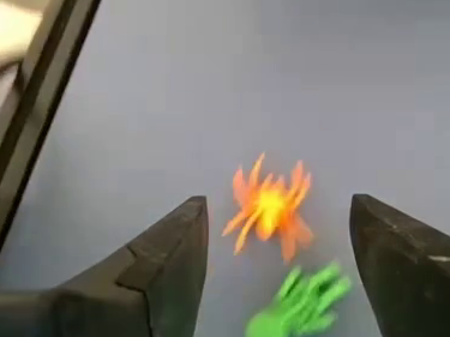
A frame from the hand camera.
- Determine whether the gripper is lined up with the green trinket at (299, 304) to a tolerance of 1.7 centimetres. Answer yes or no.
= No
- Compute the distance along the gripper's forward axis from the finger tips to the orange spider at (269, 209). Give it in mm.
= 26
